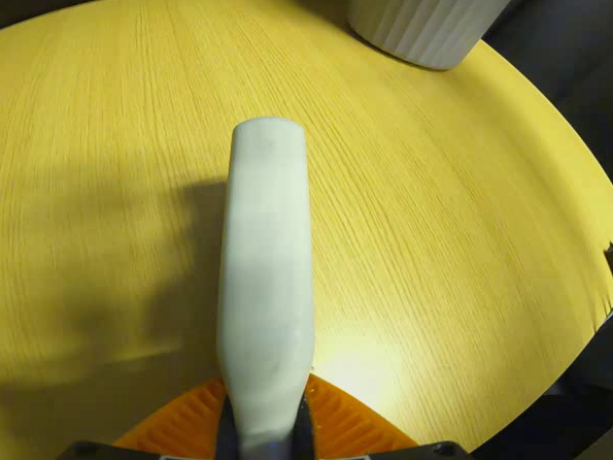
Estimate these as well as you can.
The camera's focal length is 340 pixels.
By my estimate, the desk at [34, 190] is 6.9 inches from the camera.
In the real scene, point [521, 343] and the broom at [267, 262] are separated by 10.2 inches, point to point.
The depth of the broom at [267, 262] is 4.3 inches.
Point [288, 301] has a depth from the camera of 4.2 inches.
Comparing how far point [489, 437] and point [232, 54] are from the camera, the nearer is point [489, 437].
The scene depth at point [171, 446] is 3.0 inches.
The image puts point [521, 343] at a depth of 9.0 inches.
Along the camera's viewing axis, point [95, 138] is 8.0 inches out.
